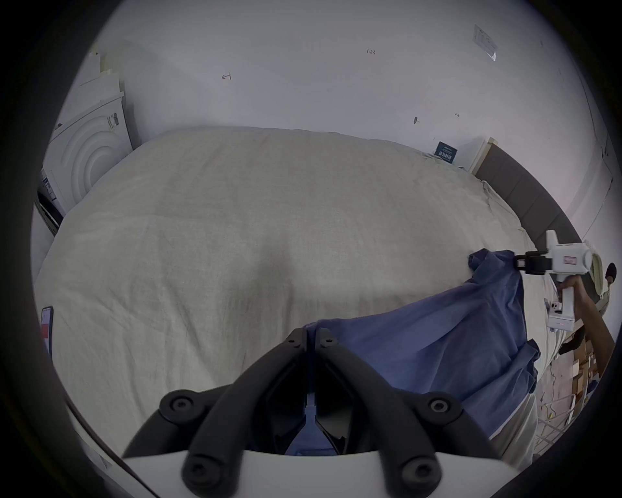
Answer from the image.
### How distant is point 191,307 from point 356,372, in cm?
23.0 cm.

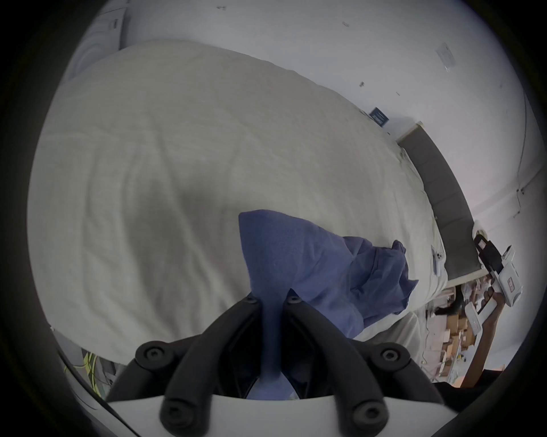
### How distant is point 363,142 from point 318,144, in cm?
32.8 cm.

